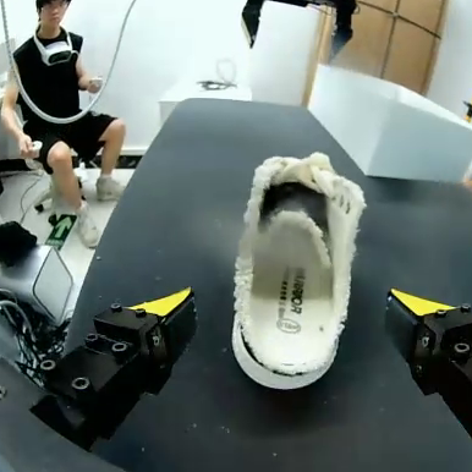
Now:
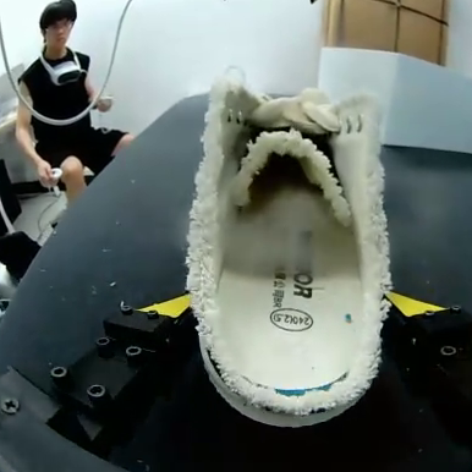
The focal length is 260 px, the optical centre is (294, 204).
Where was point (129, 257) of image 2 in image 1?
[178, 280]
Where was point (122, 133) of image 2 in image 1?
[112, 118]
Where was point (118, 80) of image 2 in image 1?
[110, 64]
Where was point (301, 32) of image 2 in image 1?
[296, 32]
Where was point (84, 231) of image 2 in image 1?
[128, 254]
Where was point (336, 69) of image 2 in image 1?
[330, 89]
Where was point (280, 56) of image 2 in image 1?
[273, 54]
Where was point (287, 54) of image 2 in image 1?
[280, 52]
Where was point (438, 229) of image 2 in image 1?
[404, 259]
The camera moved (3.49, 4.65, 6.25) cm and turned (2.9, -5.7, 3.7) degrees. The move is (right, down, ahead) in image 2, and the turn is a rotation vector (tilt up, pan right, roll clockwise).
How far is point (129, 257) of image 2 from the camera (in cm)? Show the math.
Match in image 1: (178, 280)
Lens distortion: too large to triangulate
Estimated depth ~ 14.5 cm
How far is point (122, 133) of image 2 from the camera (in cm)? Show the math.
Match in image 1: (112, 118)
Lens distortion: too large to triangulate
Estimated depth ~ 107.9 cm
